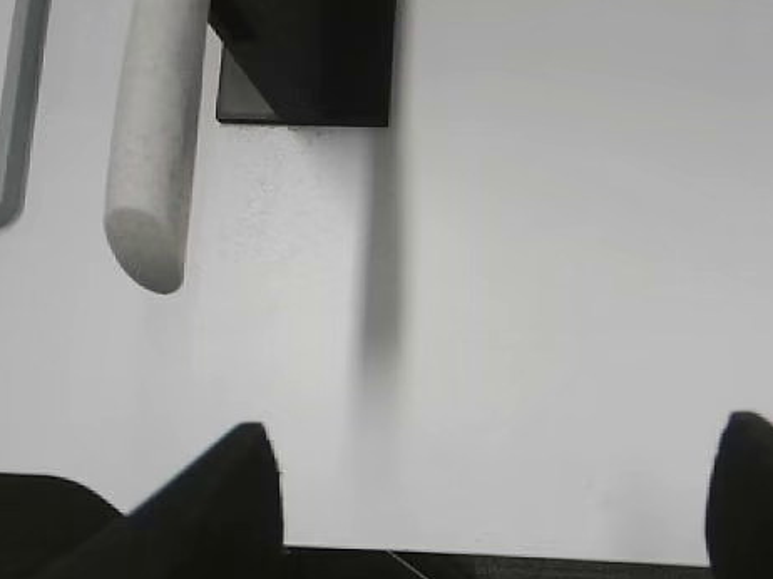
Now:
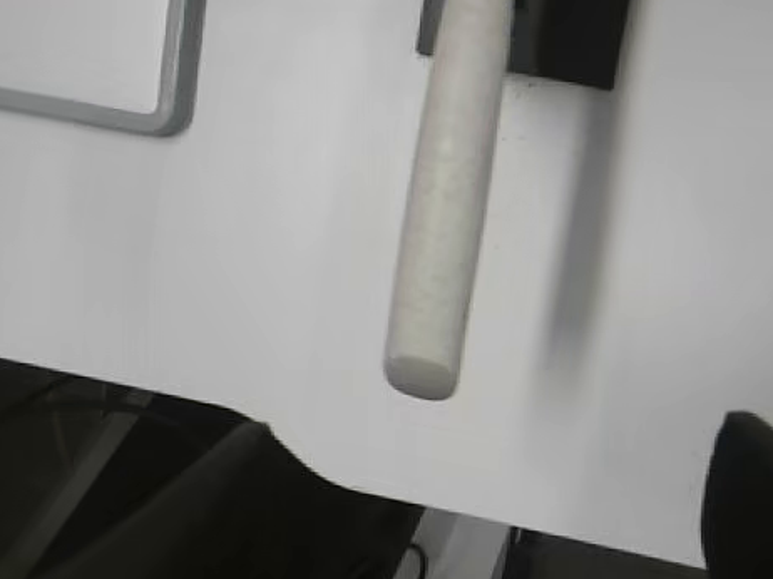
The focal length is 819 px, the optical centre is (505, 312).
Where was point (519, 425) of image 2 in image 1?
[346, 443]
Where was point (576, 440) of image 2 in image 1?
[403, 448]
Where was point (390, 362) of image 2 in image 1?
[106, 220]
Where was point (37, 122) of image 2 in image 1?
out of view
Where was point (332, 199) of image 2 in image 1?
hidden
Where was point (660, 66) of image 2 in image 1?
[425, 104]
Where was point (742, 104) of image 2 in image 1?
[499, 123]
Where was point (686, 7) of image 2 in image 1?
[439, 57]
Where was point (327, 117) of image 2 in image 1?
hidden
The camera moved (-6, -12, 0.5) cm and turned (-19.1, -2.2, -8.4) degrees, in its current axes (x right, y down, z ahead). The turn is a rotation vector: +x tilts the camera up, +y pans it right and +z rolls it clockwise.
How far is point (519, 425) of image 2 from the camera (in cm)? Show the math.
Match in image 1: (346, 443)
Lens distortion: small
Corrected for the turn = (346, 443) rotated by (19.1, 2.2, 8.4) degrees = (380, 146)
Shift in y = 146 - 425 = -279 px
Pixels from centre = 146 - 312 = -166 px
Depth = (focal length · move down - pixels from centre · move ahead) / shift = (819 · (-12) - (-166) · 0.5) / (-279) = (-9828 - (-83)) / (-279) = -9745 / (-279) = 34.9 cm
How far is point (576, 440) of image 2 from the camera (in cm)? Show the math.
Match in image 1: (403, 448)
Lens distortion: small
Corrected for the turn = (403, 448) rotated by (19.1, 2.2, 8.4) degrees = (436, 159)
Shift in y = 159 - 440 = -281 px
Pixels from centre = 159 - 312 = -153 px
Depth = (focal length · move down - pixels from centre · move ahead) / shift = (819 · (-12) - (-153) · 0.5) / (-281) = (-9828 - (-76.5)) / (-281) = -9751.5 / (-281) = 34.7 cm
